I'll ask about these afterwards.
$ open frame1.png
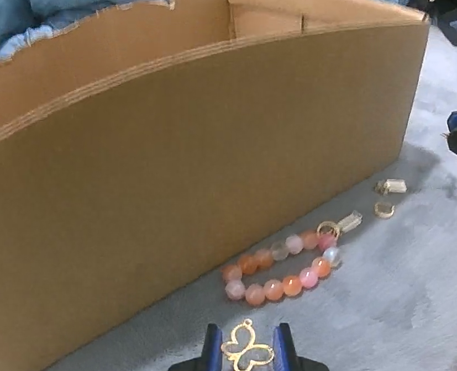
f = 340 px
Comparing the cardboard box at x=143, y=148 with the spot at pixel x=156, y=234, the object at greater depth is the spot at pixel x=156, y=234.
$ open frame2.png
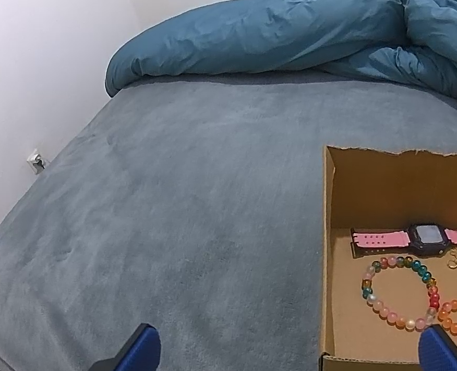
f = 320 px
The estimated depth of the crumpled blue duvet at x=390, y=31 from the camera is 25 in.
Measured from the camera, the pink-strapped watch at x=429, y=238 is 12 in away.
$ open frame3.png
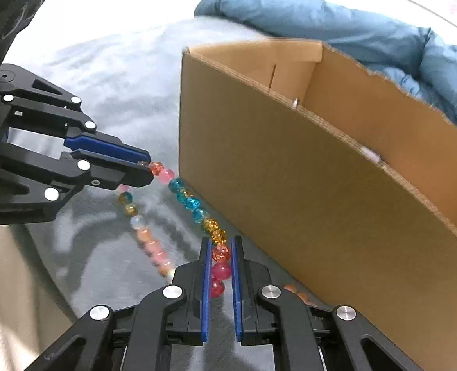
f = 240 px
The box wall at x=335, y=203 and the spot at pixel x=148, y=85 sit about 13 in from each other.
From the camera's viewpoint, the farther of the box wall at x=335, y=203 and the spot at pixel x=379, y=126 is the spot at pixel x=379, y=126.
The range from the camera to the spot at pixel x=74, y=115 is 5 in.
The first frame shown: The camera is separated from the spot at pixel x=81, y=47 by 10 in.
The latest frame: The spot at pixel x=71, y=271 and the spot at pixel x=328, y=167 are 7 in apart.
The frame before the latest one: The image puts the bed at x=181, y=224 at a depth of 16 in.
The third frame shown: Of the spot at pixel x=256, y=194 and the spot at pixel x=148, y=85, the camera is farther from the spot at pixel x=148, y=85.
